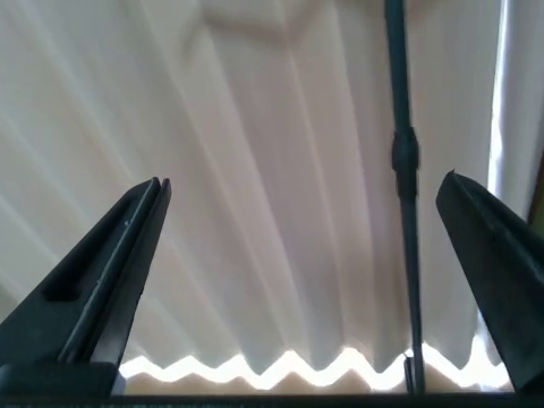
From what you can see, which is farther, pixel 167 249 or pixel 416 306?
pixel 167 249

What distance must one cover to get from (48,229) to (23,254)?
143mm

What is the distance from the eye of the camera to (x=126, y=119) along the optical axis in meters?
0.64

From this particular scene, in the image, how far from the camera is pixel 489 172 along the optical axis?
24.13 inches

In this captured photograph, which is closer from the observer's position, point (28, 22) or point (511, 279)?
point (511, 279)

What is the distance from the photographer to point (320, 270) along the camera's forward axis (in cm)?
86.3

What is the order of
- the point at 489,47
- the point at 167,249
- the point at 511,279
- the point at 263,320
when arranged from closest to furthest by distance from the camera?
the point at 511,279 < the point at 489,47 < the point at 167,249 < the point at 263,320

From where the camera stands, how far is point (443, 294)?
84.2cm

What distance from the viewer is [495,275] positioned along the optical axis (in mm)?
120

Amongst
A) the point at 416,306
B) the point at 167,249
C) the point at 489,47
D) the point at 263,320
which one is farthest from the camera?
the point at 263,320

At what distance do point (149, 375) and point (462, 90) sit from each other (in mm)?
1251

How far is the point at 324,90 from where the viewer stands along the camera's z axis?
1.948 ft

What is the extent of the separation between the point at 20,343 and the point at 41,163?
2.430ft

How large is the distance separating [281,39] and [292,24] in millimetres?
26

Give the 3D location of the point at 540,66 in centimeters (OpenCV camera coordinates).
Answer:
(35.8, -18.4, 49.0)

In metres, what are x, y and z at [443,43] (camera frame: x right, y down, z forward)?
(0.245, -0.230, 0.526)

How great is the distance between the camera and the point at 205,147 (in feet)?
2.25

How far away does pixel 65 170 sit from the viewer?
723mm

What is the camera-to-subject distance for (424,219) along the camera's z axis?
742 millimetres

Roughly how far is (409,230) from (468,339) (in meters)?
0.57

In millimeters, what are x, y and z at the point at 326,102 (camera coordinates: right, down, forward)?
(89, -166, 607)

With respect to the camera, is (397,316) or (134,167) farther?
(397,316)

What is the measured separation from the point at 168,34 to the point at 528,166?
1.968 feet
